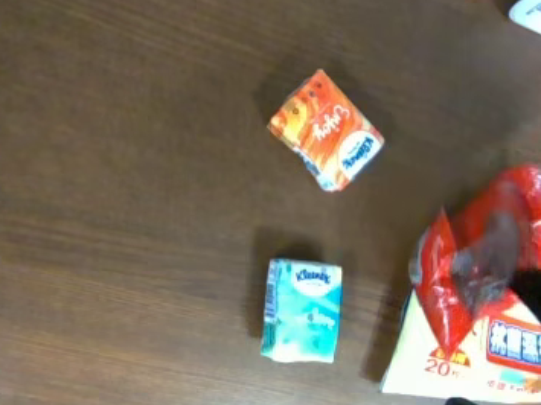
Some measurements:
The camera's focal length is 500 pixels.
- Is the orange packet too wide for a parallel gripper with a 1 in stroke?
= yes
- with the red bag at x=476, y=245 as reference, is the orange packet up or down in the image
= up
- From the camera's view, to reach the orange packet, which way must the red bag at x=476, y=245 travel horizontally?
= left
